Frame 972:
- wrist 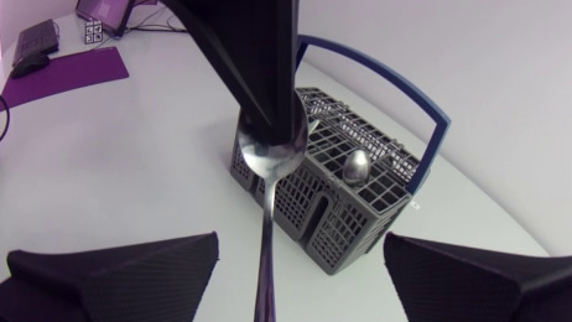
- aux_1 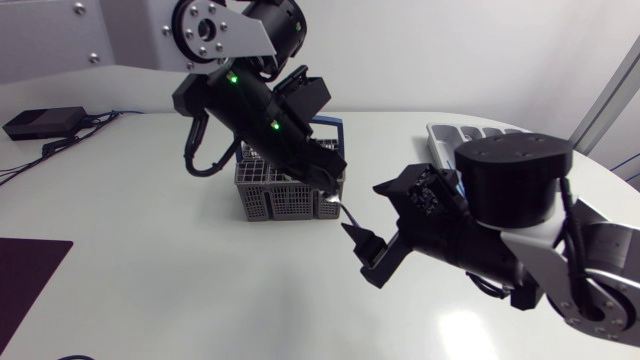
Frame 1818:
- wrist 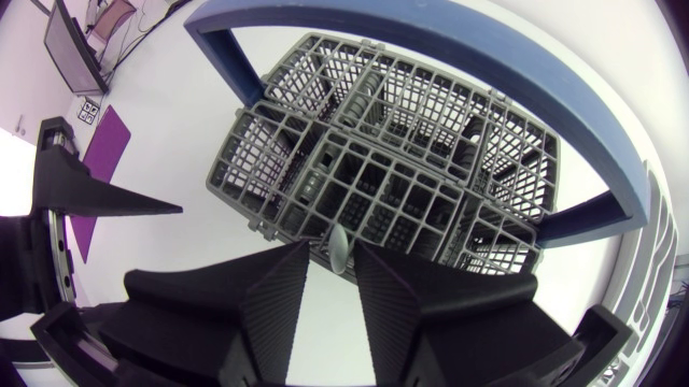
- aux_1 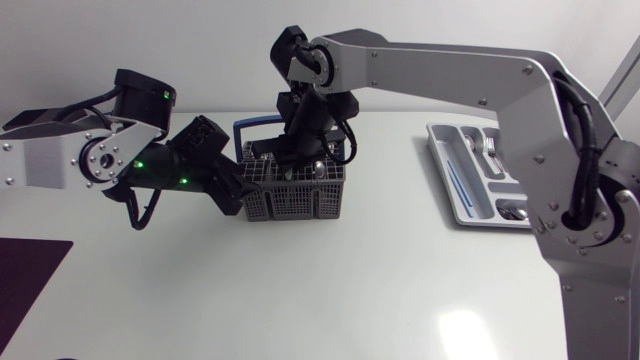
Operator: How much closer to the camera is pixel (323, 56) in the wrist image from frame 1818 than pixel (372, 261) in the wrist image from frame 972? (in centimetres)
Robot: 17.8 cm
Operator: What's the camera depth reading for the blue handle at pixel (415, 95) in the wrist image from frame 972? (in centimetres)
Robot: roughly 24.5 cm
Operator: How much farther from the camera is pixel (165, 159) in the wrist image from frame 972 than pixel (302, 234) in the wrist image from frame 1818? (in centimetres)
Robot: 25.9 cm
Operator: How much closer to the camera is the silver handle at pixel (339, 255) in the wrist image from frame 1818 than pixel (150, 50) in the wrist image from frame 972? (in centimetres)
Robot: 60.5 cm
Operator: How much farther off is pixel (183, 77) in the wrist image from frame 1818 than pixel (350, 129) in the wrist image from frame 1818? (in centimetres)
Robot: roughly 22.4 cm
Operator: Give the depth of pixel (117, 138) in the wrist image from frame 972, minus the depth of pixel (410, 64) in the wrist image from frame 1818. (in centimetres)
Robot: 24.8 cm
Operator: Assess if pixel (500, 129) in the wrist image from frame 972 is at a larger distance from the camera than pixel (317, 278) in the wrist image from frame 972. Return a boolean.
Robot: true
